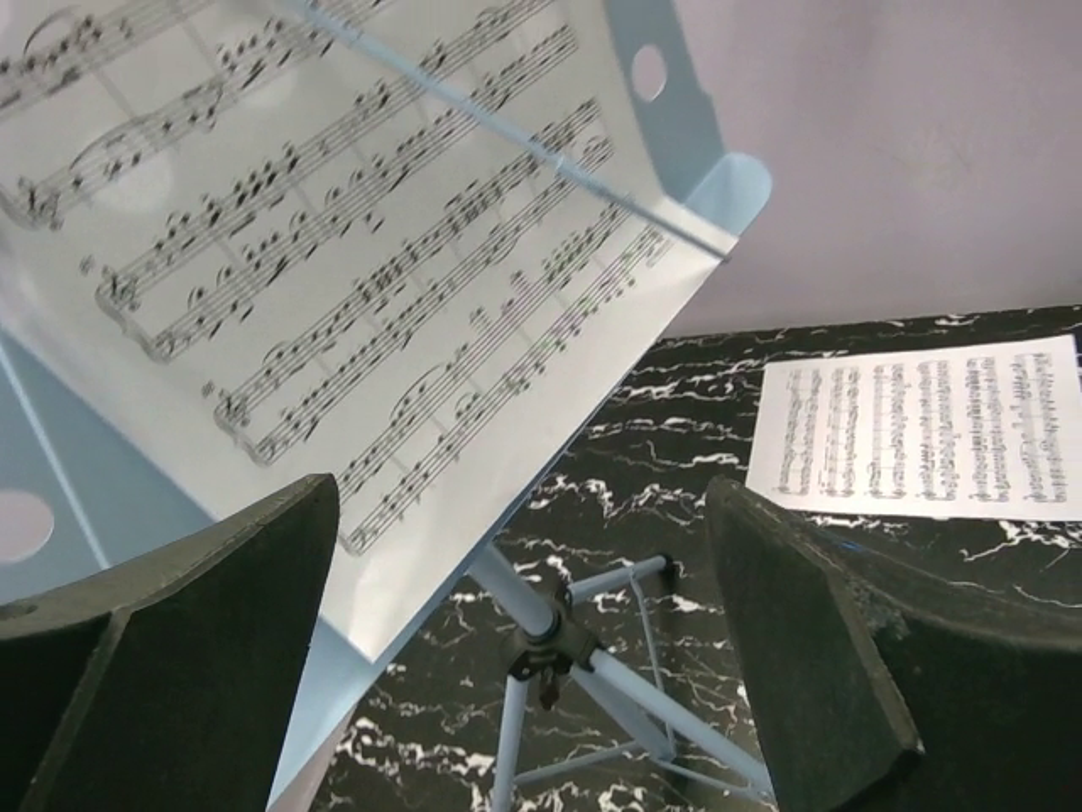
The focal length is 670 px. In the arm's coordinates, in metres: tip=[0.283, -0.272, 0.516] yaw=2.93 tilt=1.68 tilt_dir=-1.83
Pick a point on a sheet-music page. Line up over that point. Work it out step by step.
Sheet-music page: pixel (279, 261)
Going straight down, the gripper lands: below the image
Error right in the image ~ -0.056 m
Error up in the image ~ 0.070 m
Image right, in the arm's axes = (cos(yaw), sin(yaw)) = (cos(2.93), sin(2.93)) = (-0.978, 0.210)
Image up, in the arm's axes = (-sin(yaw), cos(yaw)) = (-0.210, -0.978)
Move = error right * image right + error up * image up = -0.056 * (-0.978, 0.210) + 0.070 * (-0.210, -0.978) = (0.040, -0.080) m
Goal = tip + move = (0.283, -0.272) + (0.040, -0.080) = (0.323, -0.352) m
Length of the move = sqrt(0.040**2 + (-0.080)**2) = 0.089 m
Lined up to begin with (within 0.02 m)? 0.089 >= 0.02, so no
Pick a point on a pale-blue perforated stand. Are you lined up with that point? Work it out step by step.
Pale-blue perforated stand: pixel (114, 506)
Going straight down, the gripper lands: below the image
Error right in the image ~ -0.113 m
Error up in the image ~ 0.016 m
Image right, in the arm's axes = (cos(yaw), sin(yaw)) = (cos(2.93), sin(2.93)) = (-0.978, 0.210)
Image up, in the arm's axes = (-sin(yaw), cos(yaw)) = (-0.210, -0.978)
Move = error right * image right + error up * image up = -0.113 * (-0.978, 0.210) + 0.016 * (-0.210, -0.978) = (0.107, -0.039) m
Goal = tip + move = (0.283, -0.272) + (0.107, -0.039) = (0.390, -0.311) m
Length of the move = sqrt(0.107**2 + (-0.039)**2) = 0.114 m
Lined up (within 0.02 m)? 0.114 >= 0.02, so no
